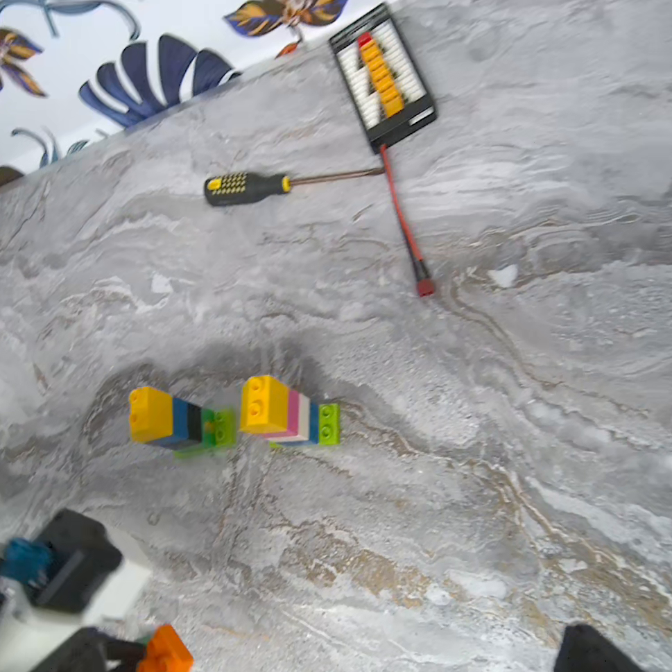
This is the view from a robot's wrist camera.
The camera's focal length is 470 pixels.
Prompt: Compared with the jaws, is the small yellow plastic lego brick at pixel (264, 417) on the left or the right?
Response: Left, judging by the image.

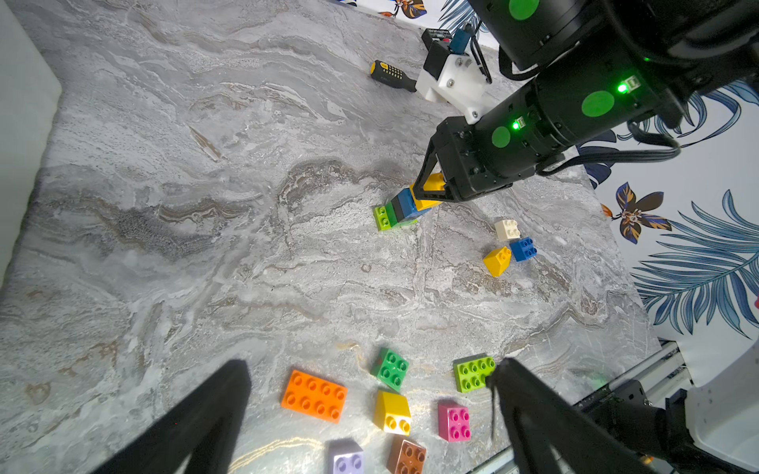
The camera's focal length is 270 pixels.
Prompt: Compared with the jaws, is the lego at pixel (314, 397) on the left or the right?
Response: Left, judging by the image.

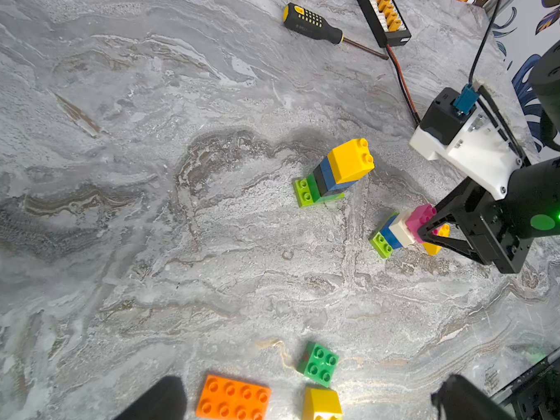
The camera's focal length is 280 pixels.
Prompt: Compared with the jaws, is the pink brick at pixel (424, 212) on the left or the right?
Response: Right, judging by the image.

